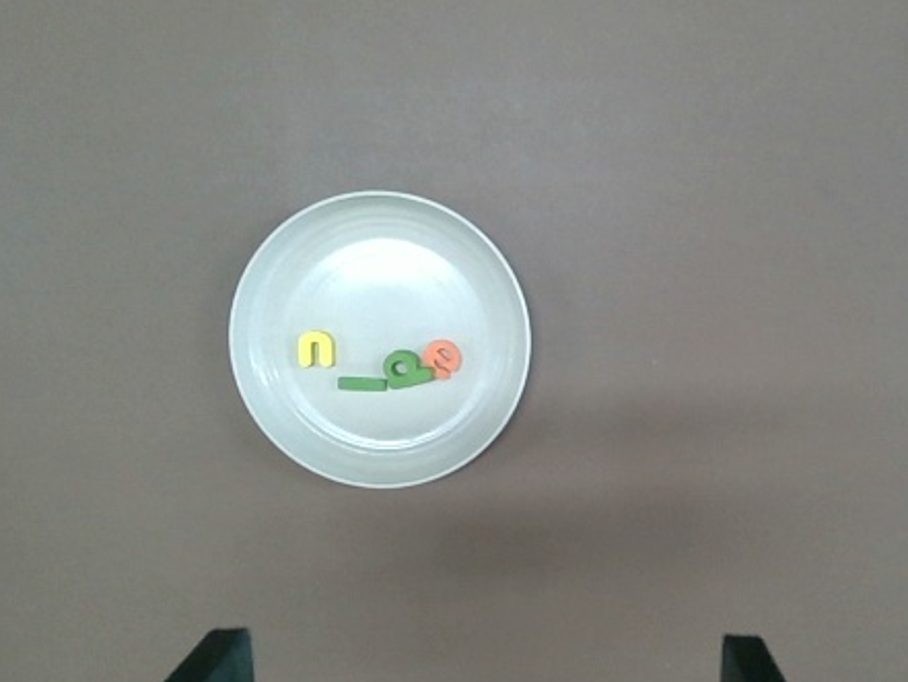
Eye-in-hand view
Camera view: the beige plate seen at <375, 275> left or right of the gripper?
The beige plate seen at <375, 275>? left.
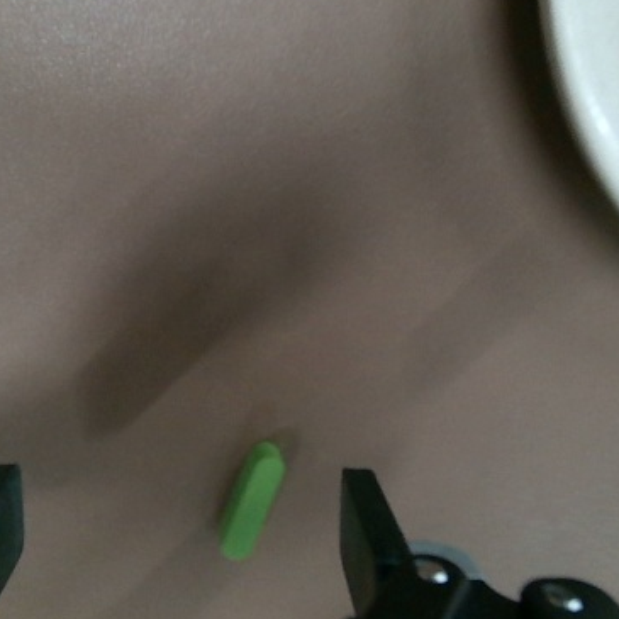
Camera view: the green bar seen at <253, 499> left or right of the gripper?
The green bar seen at <253, 499>? right.
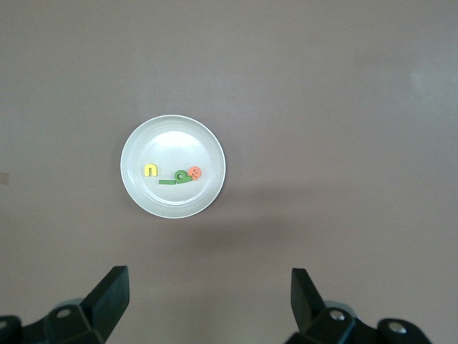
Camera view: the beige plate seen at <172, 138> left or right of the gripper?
The beige plate seen at <172, 138>? left.
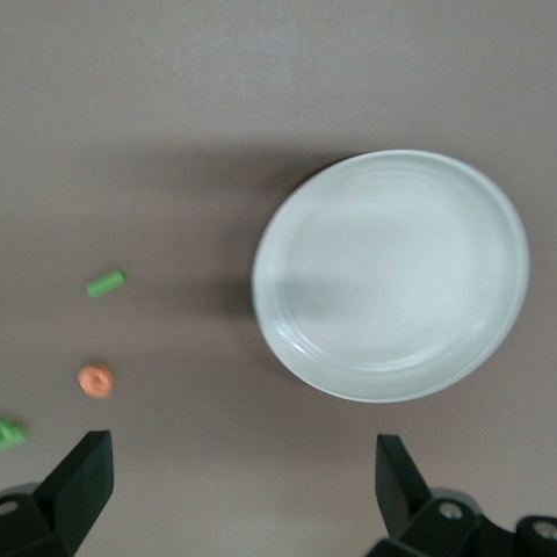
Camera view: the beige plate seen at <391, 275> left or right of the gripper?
The beige plate seen at <391, 275>? right.
